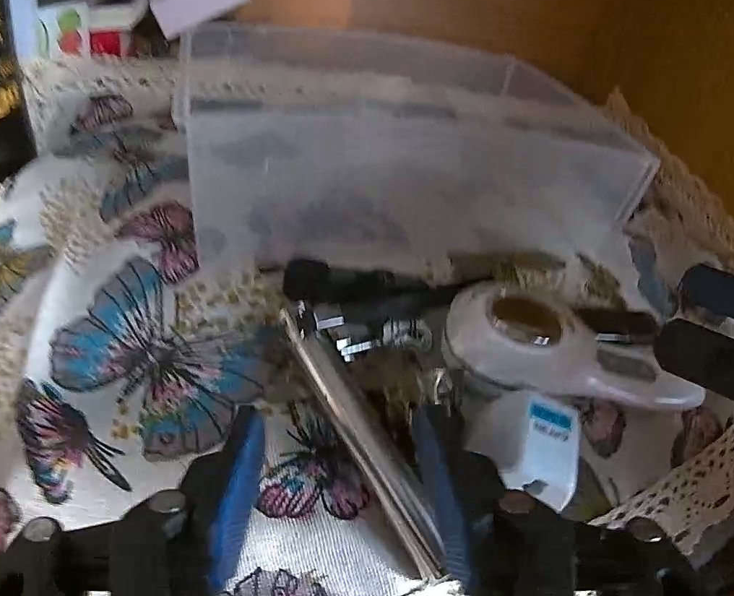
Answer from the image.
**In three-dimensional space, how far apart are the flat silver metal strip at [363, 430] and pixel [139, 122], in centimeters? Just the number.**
24.7

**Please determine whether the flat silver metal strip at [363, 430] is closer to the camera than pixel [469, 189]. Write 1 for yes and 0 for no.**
1

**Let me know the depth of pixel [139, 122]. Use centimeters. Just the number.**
24.9

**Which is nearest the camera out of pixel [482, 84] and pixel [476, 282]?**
pixel [476, 282]

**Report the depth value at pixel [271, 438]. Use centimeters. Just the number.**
13.7

